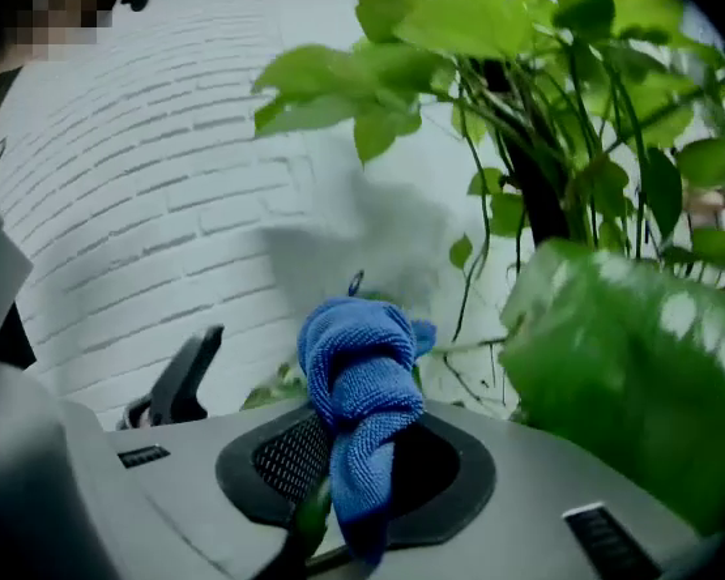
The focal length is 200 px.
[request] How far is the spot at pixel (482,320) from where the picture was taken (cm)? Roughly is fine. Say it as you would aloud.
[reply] Sixty-seven centimetres.
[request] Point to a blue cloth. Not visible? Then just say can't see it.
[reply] (361,365)
